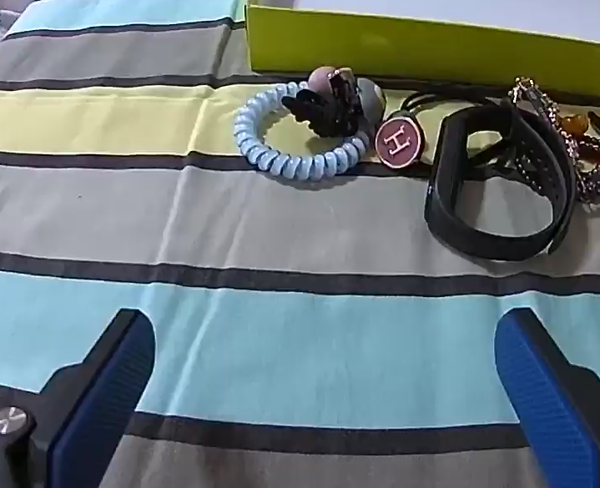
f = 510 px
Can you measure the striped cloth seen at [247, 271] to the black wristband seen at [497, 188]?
~0.100 m.
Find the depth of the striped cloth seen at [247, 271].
~0.170 m.
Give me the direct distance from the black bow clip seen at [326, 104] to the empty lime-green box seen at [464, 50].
~0.070 m.
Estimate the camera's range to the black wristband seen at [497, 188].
~0.187 m.
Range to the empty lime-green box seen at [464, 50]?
~0.206 m.
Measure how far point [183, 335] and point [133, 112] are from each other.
~0.113 m.
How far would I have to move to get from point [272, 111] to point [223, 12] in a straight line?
~0.094 m.
